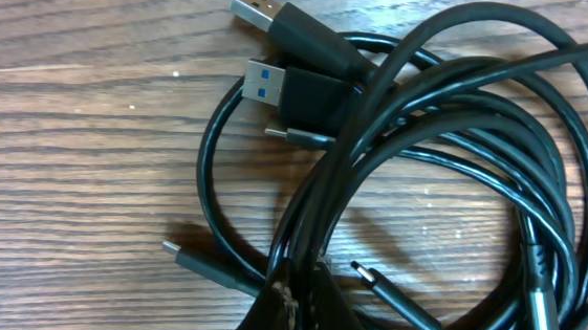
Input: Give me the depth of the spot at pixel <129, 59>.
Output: 114 mm
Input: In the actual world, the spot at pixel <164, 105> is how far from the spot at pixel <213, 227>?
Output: 46 mm
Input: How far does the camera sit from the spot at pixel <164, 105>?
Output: 117 mm
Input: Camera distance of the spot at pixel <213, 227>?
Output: 123 mm
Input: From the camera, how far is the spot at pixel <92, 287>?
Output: 136 mm
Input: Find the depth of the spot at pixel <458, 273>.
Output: 129 mm
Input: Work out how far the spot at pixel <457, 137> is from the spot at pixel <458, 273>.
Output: 56 mm
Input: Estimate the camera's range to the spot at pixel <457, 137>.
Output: 107 mm
